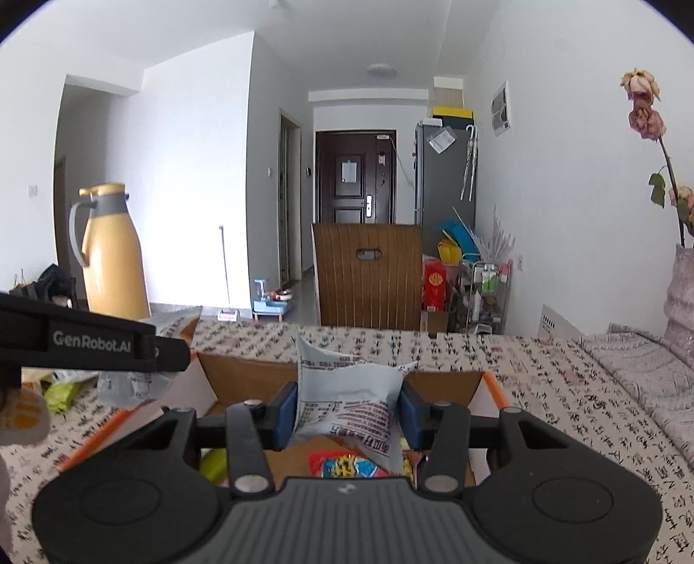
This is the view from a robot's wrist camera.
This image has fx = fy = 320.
Out of the spot at x=301, y=251 and the spot at x=587, y=140, closest to the camera is the spot at x=587, y=140.
From the spot at x=445, y=154 to the spot at x=587, y=140 it is 1.93 m.
The z-distance from the camera to the spot at x=445, y=154 is 2.60 m.
The offset in depth of the spot at x=258, y=119 relative to the spot at x=502, y=198 is 0.55 m.
The z-distance from the camera to the spot at x=273, y=463 is 0.28 m.
The spot at x=142, y=316 is at a depth of 0.57 m.
The distance of the spot at x=273, y=463 from the spot at x=258, y=119 is about 3.05 m.
The Euclidean distance from the spot at x=301, y=251 to the spot at x=502, y=198 measures 2.77 m.
